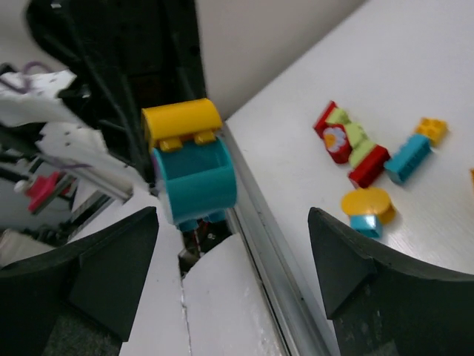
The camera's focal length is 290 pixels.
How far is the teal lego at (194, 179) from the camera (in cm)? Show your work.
Physical size ≈ 3.8 cm
Edge pixels: (186, 141), (204, 219)
Apparent size = sqrt((204 - 186)^2 + (219 - 141)^2) = 80 px
Depth = focal length * physical size / apparent size = 290 * 3.8 / 80 = 13.8 cm
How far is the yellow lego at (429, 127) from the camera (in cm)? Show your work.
Physical size ≈ 3.6 cm
Edge pixels: (420, 120), (443, 137)
Apparent size = sqrt((443 - 420)^2 + (137 - 120)^2) = 29 px
Depth = focal length * physical size / apparent size = 290 * 3.6 / 29 = 36.0 cm
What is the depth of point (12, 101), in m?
0.381
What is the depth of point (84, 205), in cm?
101.9
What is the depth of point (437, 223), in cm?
34.3
